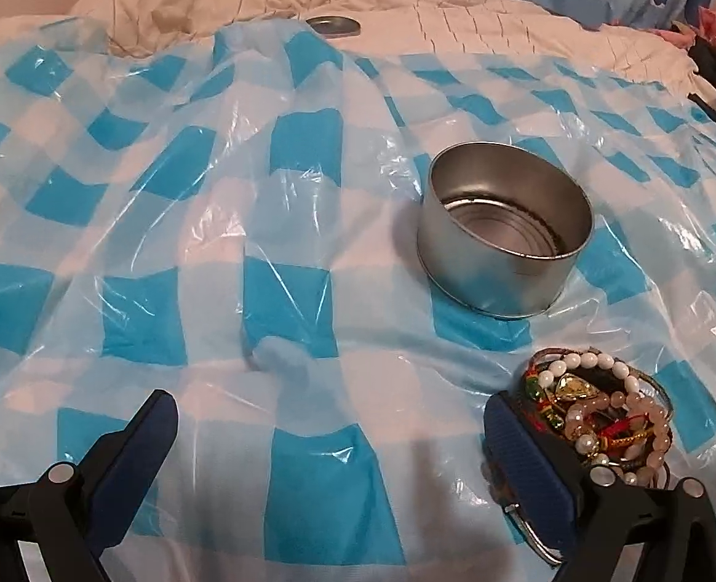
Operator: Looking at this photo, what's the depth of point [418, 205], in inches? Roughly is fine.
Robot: Approximately 9 in
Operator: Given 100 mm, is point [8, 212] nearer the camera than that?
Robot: No
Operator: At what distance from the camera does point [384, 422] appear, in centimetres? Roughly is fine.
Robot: Approximately 15 cm
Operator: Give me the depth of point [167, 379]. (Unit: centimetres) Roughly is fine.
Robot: Approximately 17 cm
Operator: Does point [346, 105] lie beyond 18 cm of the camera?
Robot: Yes
